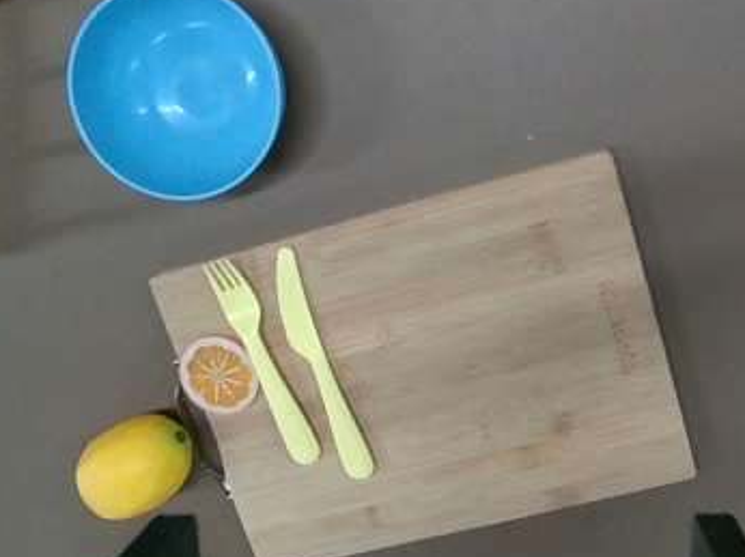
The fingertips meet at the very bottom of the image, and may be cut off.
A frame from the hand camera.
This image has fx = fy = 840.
what is distance of the cutting board at column 485, row 317 to the camera
(A) 1.872 m (B) 1.027 m (C) 0.563 m
(C)
